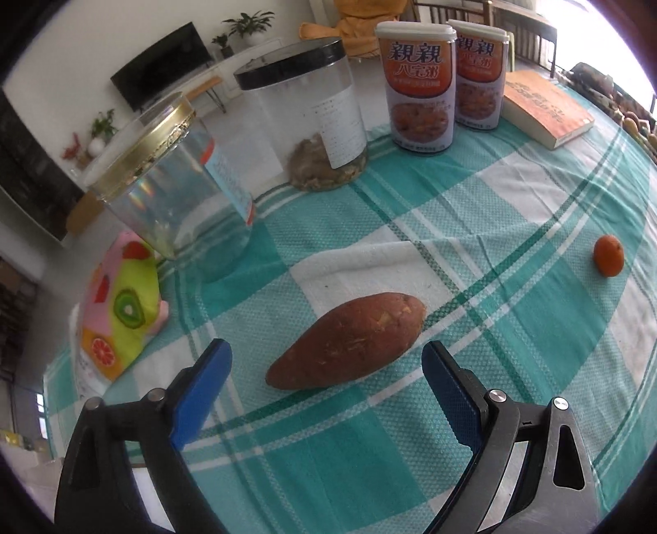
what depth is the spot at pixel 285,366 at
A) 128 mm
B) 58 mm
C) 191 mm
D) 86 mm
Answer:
A) 128 mm
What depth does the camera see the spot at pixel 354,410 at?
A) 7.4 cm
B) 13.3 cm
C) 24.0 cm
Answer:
B) 13.3 cm
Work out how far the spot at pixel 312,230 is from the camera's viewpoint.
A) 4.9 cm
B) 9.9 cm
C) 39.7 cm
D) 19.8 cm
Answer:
D) 19.8 cm
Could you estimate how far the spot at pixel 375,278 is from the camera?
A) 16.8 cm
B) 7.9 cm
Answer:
A) 16.8 cm
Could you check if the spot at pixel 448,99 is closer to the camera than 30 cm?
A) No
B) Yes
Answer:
B) Yes
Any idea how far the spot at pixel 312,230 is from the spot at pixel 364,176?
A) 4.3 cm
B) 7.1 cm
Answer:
B) 7.1 cm
